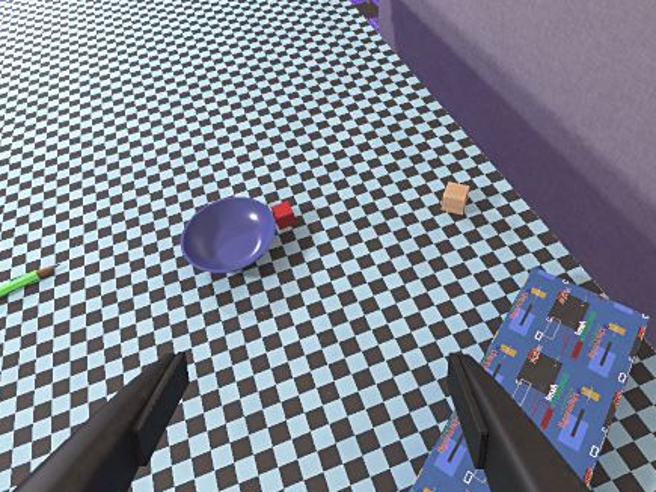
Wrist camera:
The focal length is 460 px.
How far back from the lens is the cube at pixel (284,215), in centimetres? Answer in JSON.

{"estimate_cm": 50.5}

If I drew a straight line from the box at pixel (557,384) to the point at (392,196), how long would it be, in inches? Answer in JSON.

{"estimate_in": 10.3}

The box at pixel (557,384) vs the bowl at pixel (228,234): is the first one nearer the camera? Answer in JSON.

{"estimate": true}

